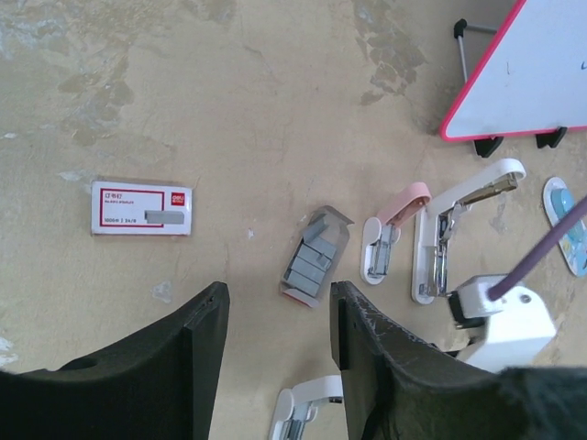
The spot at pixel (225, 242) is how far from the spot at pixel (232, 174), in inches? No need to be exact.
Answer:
2 in
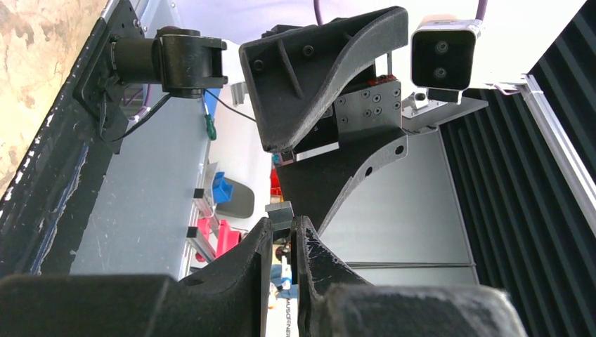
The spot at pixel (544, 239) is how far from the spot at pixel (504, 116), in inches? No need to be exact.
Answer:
46 in
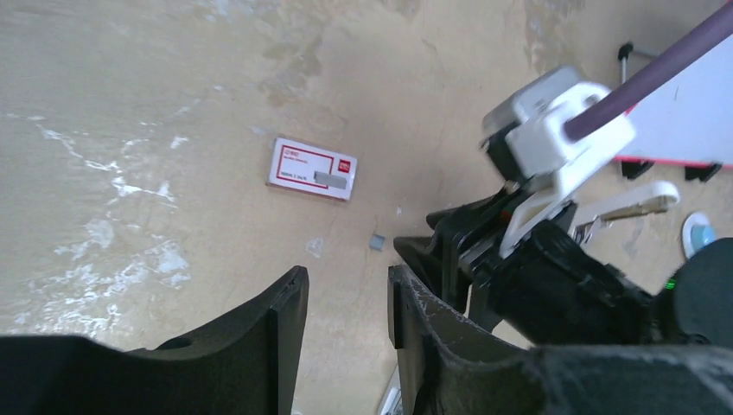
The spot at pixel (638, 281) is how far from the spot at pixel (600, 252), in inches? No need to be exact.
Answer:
3 in
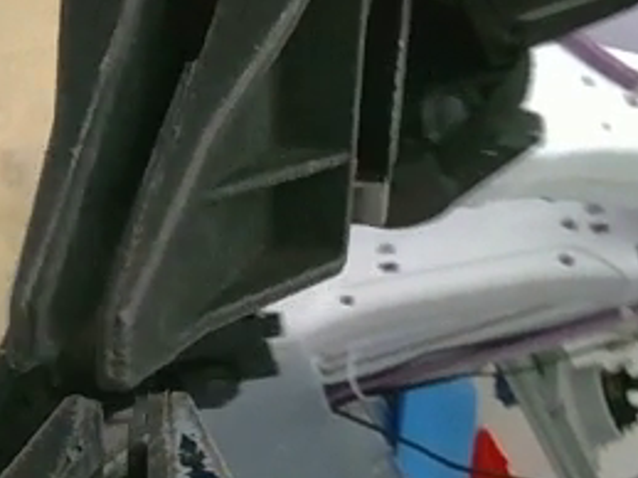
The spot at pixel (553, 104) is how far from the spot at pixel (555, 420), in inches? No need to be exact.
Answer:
45 in
